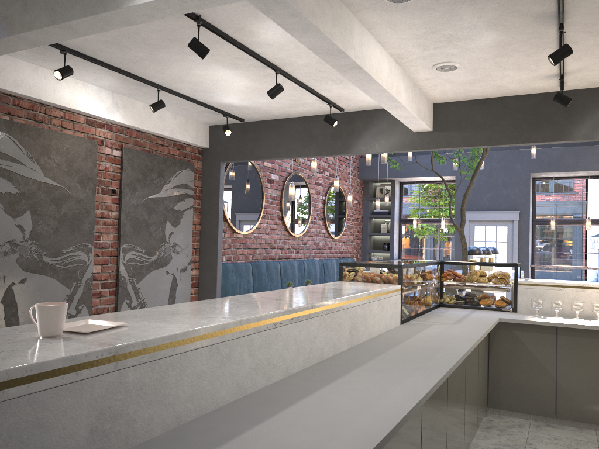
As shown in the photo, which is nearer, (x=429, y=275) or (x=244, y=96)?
(x=429, y=275)

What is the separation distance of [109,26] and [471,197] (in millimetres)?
9432

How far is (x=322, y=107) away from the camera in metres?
5.94

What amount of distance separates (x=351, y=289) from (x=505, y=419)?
2.11 m

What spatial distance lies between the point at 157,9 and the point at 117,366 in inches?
83.8

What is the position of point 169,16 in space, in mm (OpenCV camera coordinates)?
(-733, -1198, 2920)

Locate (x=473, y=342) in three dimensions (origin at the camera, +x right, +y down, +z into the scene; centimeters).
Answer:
(108, 71, 323)

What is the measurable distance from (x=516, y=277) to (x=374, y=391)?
3230 millimetres

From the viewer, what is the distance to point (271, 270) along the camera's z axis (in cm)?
836

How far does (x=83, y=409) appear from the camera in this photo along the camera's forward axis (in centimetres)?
133

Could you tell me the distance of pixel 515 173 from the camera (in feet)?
35.3

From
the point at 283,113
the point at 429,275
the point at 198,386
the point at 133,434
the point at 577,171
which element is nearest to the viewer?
the point at 133,434

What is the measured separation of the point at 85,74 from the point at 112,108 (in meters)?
0.60

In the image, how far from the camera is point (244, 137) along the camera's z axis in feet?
22.1

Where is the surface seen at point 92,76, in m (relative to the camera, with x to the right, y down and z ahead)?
(-1.99, -1.47, 4.99)

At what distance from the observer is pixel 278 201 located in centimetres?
894

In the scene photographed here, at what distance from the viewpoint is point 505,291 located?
192 inches

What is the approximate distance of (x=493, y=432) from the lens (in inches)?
160

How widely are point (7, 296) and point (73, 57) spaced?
216 cm

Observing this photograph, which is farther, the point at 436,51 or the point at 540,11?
the point at 436,51

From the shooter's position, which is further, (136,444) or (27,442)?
(136,444)

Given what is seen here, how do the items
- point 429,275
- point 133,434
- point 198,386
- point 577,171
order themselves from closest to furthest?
point 133,434 → point 198,386 → point 429,275 → point 577,171

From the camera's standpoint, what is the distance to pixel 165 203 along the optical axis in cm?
634
